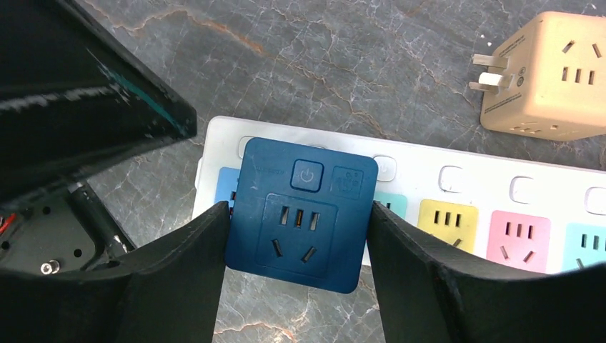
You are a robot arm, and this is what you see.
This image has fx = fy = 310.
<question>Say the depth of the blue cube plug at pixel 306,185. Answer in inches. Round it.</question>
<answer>Around 5 inches.</answer>
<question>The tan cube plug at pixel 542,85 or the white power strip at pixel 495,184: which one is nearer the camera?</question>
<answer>The tan cube plug is the nearer one.</answer>
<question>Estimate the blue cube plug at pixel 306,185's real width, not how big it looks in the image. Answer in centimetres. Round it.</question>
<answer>It measures about 6 centimetres.</answer>
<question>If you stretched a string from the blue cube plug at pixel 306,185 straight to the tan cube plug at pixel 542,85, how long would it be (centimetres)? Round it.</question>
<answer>~14 centimetres</answer>
